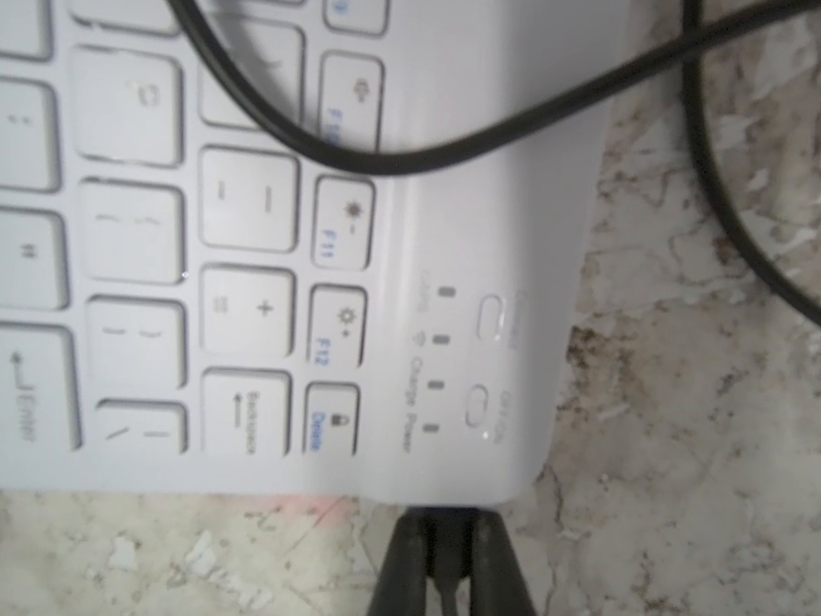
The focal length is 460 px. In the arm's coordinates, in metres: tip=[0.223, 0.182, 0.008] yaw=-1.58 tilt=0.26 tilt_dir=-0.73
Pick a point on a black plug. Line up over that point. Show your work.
Black plug: pixel (448, 541)
Spot straight below the gripper: (438, 545)
Offset right in the image: about 0.002 m
Offset up in the image: about 0.002 m
Image right, in the arm's axes = (cos(yaw), sin(yaw)) = (cos(-1.58), sin(-1.58)) = (-0.009, -1.000)
Image up, in the arm's axes = (-sin(yaw), cos(yaw)) = (1.000, -0.009)
Move = offset right * image right + offset up * image up = 0.002 * (-0.009, -1.000) + 0.002 * (1.000, -0.009) = (0.002, -0.002) m
Goal = tip + move = (0.223, 0.182) + (0.002, -0.002) = (0.225, 0.180) m
Length of the move = sqrt(0.002^2 + (-0.002)^2) = 0.003 m
Already lined up (within 0.02 m)? 0.003 < 0.02, so yes
